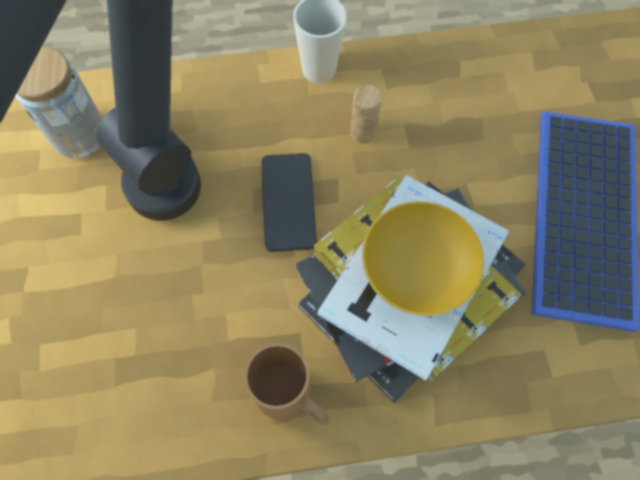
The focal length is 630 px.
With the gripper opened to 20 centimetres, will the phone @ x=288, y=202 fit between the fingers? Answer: yes
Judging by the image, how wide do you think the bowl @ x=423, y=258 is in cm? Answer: 13.6 centimetres
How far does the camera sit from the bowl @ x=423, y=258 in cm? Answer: 74.1 centimetres
